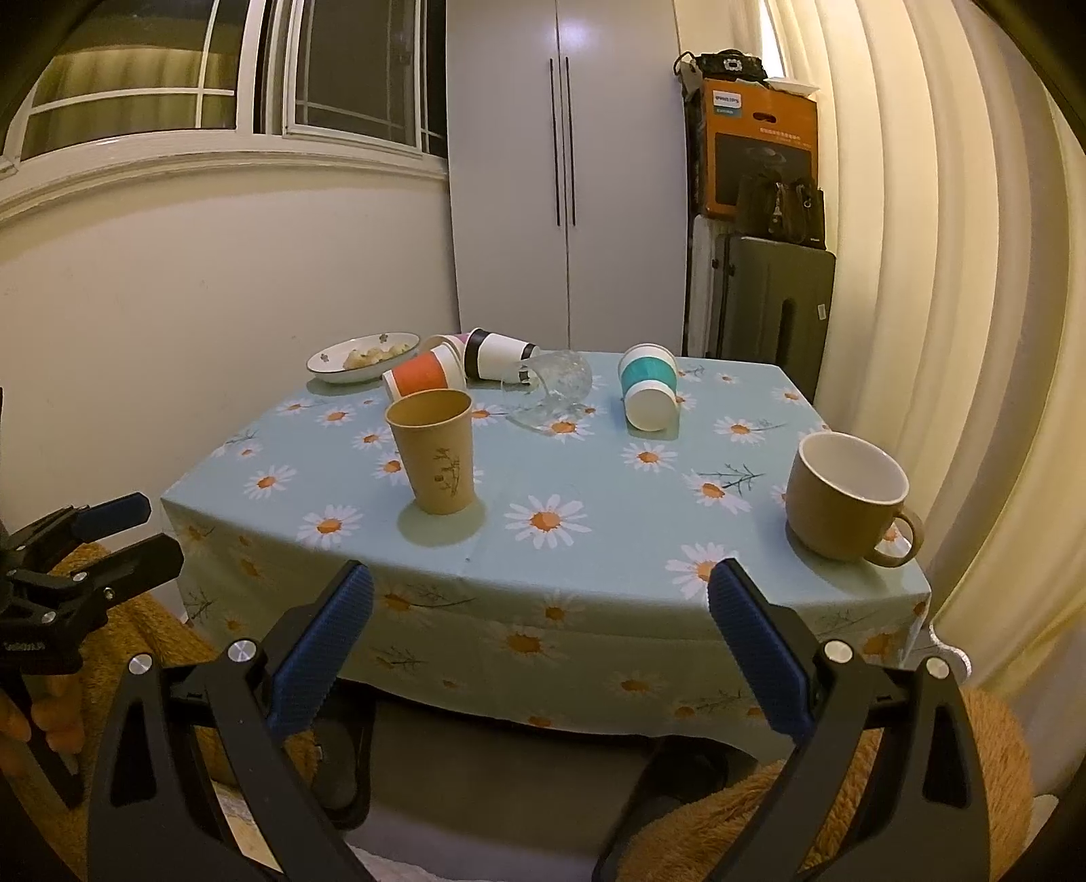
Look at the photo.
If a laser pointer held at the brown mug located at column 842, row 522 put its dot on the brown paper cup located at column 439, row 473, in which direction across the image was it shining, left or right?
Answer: Left.
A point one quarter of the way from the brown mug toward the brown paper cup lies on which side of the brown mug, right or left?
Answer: Left.
